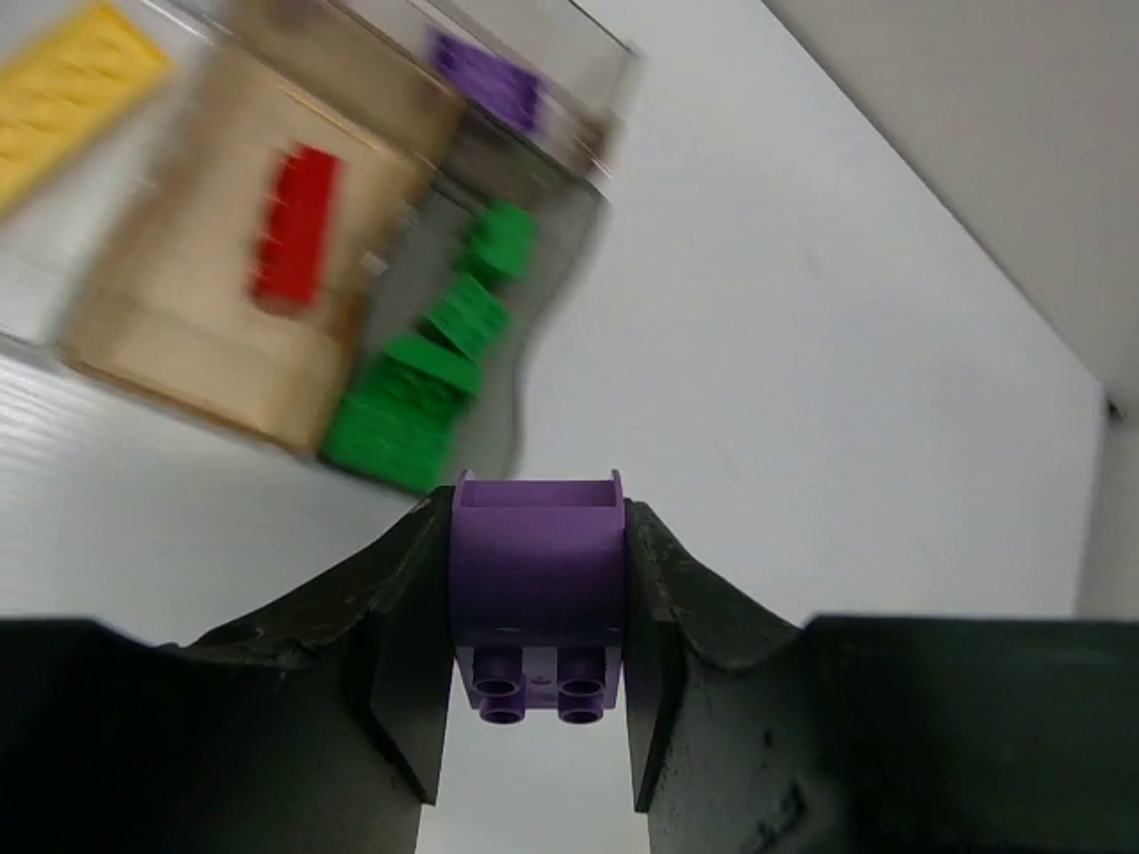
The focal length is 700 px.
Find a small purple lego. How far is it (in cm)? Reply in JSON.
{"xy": [536, 596], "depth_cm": 12.5}
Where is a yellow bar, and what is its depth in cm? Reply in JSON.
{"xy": [93, 66], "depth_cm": 25.5}
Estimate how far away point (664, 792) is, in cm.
7.1
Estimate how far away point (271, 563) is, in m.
0.297
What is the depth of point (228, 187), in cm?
28.9
